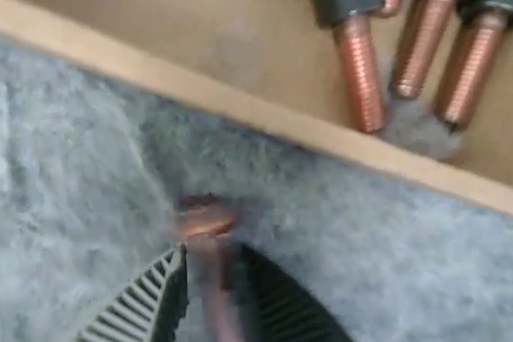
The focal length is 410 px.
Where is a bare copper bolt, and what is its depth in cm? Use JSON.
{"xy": [427, 18], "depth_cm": 12.3}
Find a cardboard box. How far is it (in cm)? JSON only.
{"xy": [245, 57], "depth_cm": 12.3}
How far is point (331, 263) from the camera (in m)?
0.14
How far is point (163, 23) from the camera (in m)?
0.12
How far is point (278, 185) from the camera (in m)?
0.13
